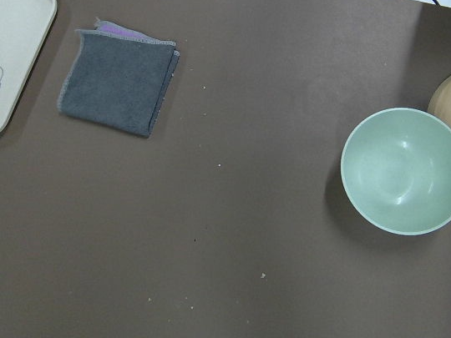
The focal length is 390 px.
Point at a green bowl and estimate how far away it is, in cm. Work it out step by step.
Location: (405, 163)
Opposite edges: (362, 214), (448, 128)
Size in the image = √((448 - 362)² + (214 - 128)²) = 122 px
Actual size ≈ 13.2 cm
Depth = focal length × actual size / size in the image = 390 × 13.2 / 122 = 42.2 cm
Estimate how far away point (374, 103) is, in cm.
47.7
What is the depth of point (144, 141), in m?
0.479
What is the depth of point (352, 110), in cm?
47.6
